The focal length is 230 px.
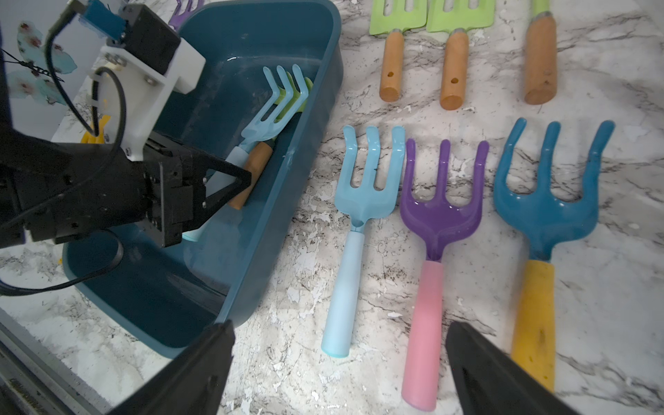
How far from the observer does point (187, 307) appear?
0.823ft

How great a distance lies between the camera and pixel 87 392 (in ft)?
0.947

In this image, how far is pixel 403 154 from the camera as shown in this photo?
0.245 metres

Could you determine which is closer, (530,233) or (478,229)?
(530,233)

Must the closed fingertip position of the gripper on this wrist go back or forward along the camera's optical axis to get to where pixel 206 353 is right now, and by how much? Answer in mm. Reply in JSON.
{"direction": "back", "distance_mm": 17}

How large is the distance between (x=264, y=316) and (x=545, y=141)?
1.011 ft

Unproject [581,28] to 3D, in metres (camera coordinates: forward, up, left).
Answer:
(0.232, 0.166, -0.248)

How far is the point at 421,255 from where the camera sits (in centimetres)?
21.8

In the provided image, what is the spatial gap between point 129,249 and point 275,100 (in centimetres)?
26.0

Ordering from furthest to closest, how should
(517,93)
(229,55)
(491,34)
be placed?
(229,55)
(491,34)
(517,93)

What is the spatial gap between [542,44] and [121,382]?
0.562 meters

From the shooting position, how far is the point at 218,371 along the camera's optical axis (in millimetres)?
86

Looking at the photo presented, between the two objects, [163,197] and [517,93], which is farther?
[517,93]

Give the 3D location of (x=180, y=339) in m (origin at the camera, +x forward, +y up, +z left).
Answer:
(0.195, -0.105, 0.129)

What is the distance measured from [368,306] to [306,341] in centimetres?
6.9

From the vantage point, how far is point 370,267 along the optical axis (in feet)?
0.748

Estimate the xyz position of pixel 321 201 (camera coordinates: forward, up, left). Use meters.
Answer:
(0.263, 0.005, 0.013)

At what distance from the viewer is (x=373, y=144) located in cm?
24.9

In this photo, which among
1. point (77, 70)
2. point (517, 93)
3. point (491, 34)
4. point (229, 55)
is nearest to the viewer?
point (517, 93)

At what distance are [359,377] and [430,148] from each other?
216mm

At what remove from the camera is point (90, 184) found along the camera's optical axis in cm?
15.3

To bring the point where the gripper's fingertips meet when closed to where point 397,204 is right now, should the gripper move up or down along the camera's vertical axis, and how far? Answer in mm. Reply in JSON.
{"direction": "up", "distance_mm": 52}

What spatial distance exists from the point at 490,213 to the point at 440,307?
9.3cm

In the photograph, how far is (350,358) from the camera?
0.212m

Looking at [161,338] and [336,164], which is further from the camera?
[336,164]

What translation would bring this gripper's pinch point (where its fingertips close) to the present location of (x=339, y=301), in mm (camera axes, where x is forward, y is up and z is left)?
(112, -28, -5)

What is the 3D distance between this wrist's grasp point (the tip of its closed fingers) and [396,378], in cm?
14.5
